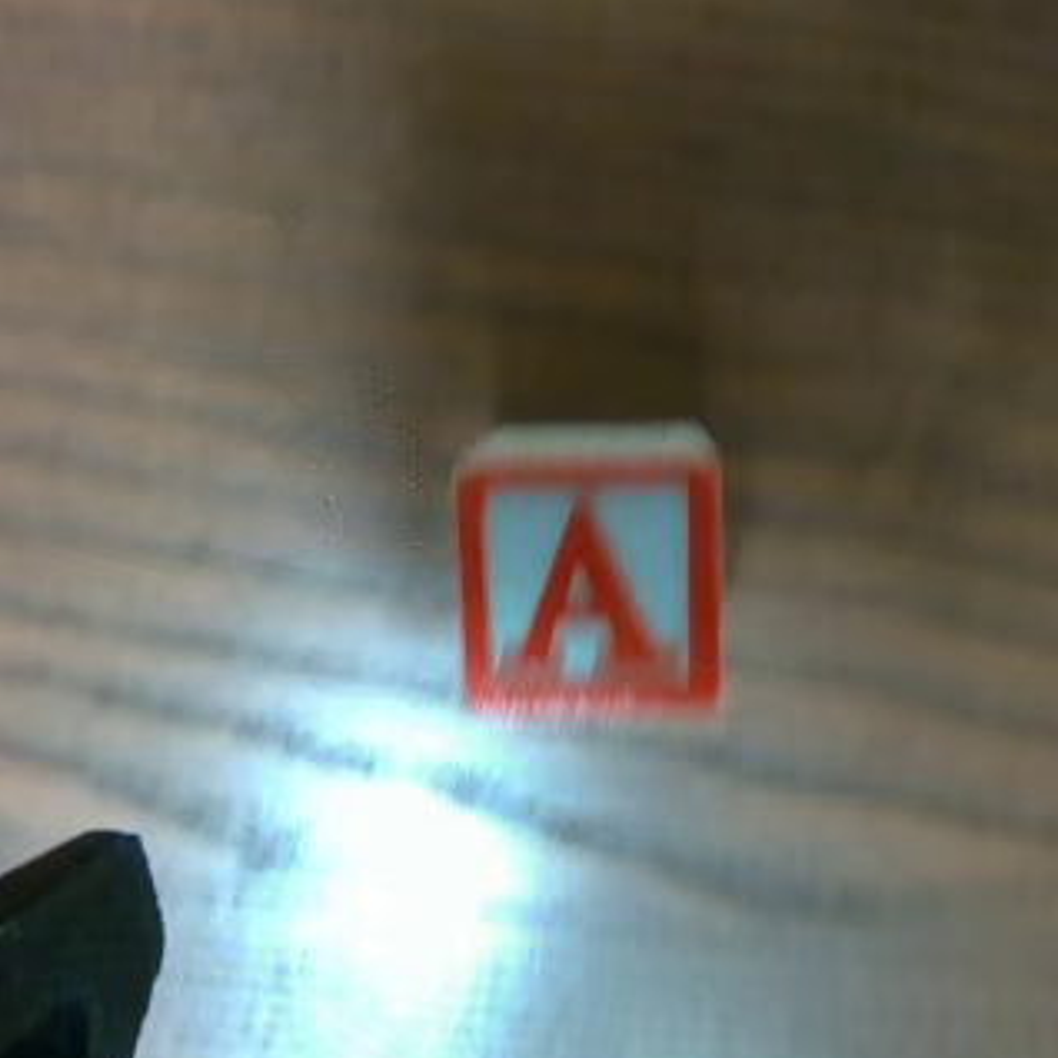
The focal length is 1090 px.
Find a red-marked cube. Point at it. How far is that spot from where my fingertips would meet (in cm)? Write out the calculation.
Where the fingertips would meet: pixel (632, 892), depth ≈ 9.5 cm
Red-marked cube: pixel (587, 497), depth ≈ 11.9 cm
Forward = object depth - fingertip depth = 11.9 - 9.5 = 2.4 cm
Right of the fingertips ≈ -0.5 cm
Down from the fingertips ≈ -3.5 cm
Straight-line distance = √(forward² + right² + down²) = √(2.4² + (-0.5)² + (-3.5)²) = 4.3 cm
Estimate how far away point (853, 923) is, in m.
0.161
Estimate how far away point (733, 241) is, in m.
0.145
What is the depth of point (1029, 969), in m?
0.163
